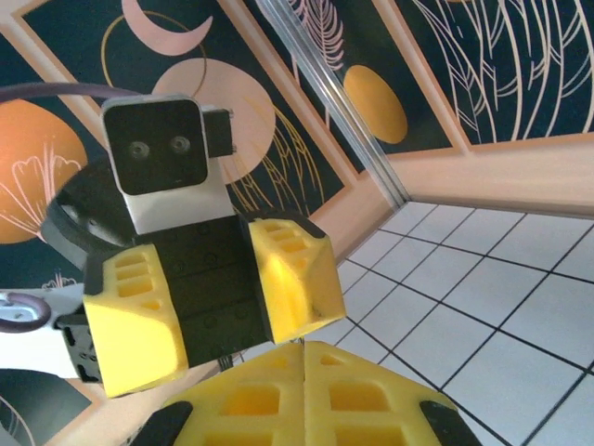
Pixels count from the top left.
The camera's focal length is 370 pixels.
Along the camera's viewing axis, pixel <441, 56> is 52.2 centimetres out.
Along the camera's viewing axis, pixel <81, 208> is 23.3 centimetres out.
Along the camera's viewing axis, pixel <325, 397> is 6.5 centimetres out.
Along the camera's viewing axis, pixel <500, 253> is 52.5 centimetres out.
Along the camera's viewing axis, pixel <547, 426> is 32.0 centimetres out.
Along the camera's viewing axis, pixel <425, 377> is 43.7 centimetres out.
